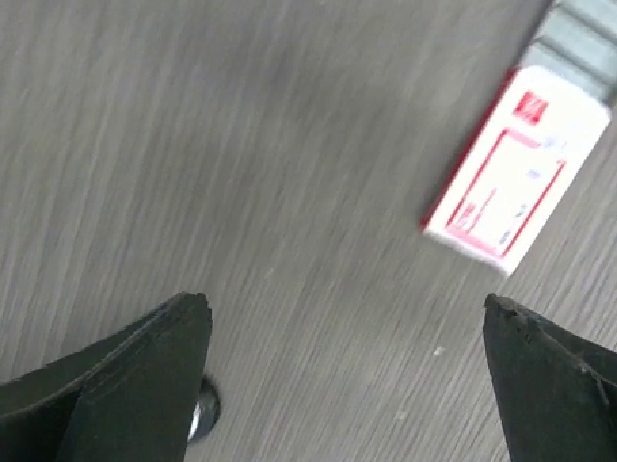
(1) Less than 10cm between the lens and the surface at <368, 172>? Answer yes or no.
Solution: No.
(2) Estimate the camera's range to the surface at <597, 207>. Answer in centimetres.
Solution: ~19.9cm.
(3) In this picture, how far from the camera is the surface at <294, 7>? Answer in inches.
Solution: ~7.7in.
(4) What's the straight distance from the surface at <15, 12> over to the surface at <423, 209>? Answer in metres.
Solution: ~0.170m.
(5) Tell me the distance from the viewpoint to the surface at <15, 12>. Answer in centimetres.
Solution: ~20.8cm.
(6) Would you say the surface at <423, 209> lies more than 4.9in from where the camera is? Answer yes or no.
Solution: Yes.
